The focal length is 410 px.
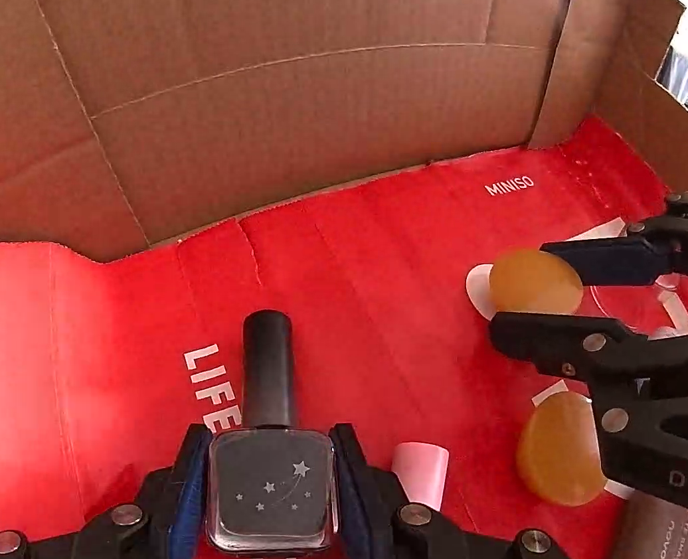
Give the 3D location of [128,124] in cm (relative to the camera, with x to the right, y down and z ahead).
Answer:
(-6.8, -5.4, 11.5)

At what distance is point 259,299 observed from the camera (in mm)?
148

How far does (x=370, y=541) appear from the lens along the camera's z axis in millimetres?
70

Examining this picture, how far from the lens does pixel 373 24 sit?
127 millimetres

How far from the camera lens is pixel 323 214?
17.3 centimetres

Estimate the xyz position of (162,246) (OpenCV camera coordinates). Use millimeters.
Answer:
(-75, -15, 159)

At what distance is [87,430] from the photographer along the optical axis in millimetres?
99

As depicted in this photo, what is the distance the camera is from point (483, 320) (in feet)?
0.50

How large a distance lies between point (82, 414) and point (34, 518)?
1.46 inches

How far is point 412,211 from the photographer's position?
180mm

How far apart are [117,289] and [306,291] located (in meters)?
0.07

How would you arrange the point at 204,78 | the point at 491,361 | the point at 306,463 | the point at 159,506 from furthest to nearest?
the point at 491,361
the point at 204,78
the point at 306,463
the point at 159,506

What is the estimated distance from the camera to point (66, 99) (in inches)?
3.78

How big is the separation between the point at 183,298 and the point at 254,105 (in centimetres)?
7.7

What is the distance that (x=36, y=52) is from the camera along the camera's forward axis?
79 mm

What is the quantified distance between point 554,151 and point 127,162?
234mm

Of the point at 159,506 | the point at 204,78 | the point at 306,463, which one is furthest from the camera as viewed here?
the point at 204,78

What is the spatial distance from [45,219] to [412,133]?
158 millimetres

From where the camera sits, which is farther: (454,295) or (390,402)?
(454,295)

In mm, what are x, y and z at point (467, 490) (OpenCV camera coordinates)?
(42, 65, 114)

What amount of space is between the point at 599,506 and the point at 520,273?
91 millimetres

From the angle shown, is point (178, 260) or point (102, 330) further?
point (178, 260)

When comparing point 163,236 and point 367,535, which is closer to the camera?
point 367,535
